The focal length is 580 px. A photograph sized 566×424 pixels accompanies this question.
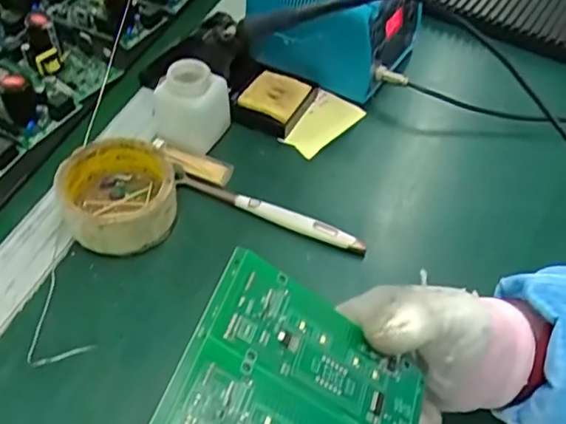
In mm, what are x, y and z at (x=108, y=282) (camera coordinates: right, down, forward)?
(-130, 53, 431)

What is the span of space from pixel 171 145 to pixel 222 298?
0.296 m

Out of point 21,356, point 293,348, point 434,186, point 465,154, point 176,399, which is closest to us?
point 176,399

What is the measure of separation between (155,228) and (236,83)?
0.185 meters

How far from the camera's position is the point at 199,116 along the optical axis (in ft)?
1.594

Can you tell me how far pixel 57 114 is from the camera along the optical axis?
0.547 m

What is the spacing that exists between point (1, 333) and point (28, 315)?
2.0 cm

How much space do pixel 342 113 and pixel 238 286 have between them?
0.370 metres

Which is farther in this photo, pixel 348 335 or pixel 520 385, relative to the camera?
pixel 520 385

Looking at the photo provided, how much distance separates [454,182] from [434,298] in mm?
276

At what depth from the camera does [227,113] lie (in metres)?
0.520

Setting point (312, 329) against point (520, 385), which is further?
point (520, 385)

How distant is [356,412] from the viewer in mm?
260

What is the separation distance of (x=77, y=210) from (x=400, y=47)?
37.8 cm

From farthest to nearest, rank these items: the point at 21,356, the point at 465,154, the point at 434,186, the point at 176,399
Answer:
1. the point at 465,154
2. the point at 434,186
3. the point at 21,356
4. the point at 176,399

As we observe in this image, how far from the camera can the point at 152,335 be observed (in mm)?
415

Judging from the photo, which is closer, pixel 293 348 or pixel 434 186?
pixel 293 348

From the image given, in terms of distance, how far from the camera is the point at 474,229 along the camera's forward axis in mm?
537

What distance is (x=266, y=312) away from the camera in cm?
25.3

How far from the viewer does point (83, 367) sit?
0.380 metres

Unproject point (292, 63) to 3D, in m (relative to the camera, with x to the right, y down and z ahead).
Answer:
(0.011, -0.162, 0.634)

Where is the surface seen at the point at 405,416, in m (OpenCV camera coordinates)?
(0.058, 0.097, 0.274)

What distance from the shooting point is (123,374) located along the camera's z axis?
382 mm
